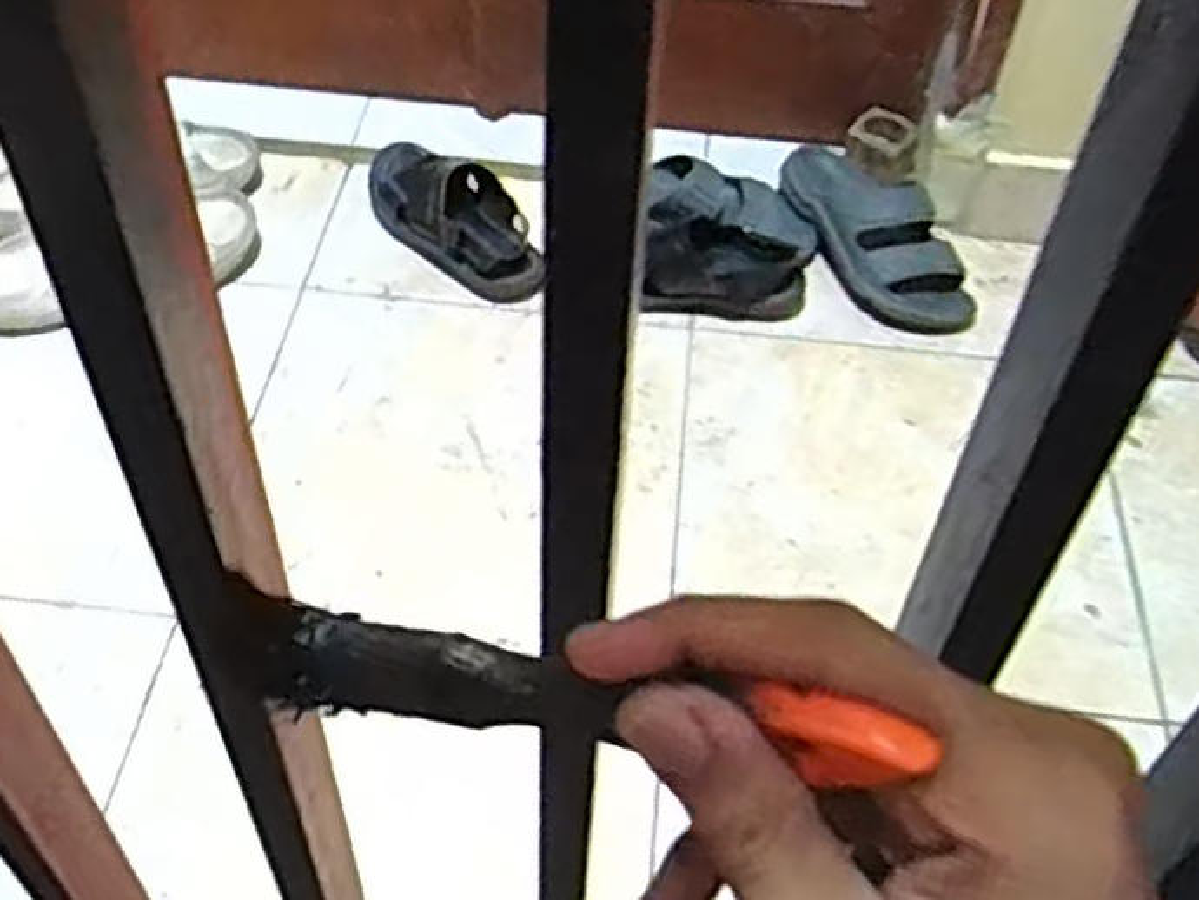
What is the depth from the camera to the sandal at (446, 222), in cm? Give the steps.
Opposite edges: (373, 158), (545, 279)
True size across the line of sight ≈ 21.9 cm
Size in pixels = √((545 - 373)² + (279 - 158)²) = 210 px
Focal length ≈ 1250 px
Distance from the camera = focal length · true size / size in pixels = 1250 · 21.9 / 210 = 130.4 cm
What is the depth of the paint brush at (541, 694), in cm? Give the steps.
Opposite edges: (235, 639), (934, 771)
True size across the line of sight ≈ 14.5 cm
Size in pixels = √((934 - 235)² + (771 - 639)²) = 711 px
Distance from the camera = focal length · true size / size in pixels = 1250 · 14.5 / 711 = 25.5 cm
